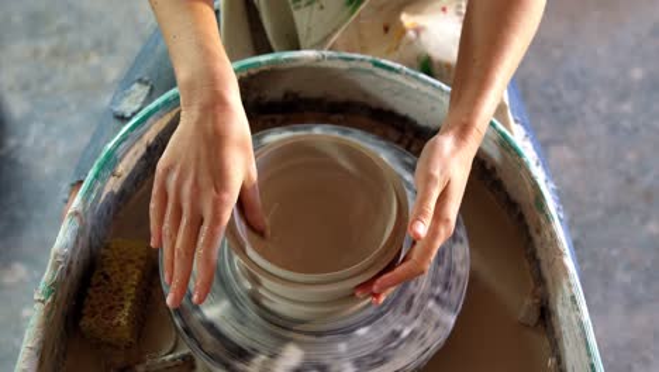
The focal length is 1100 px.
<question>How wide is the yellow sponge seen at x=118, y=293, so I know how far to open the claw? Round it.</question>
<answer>0.06 meters</answer>
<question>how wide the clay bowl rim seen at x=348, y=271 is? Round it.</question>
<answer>0.15 meters</answer>
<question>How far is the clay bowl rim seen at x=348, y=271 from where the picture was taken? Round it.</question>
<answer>0.93 meters</answer>
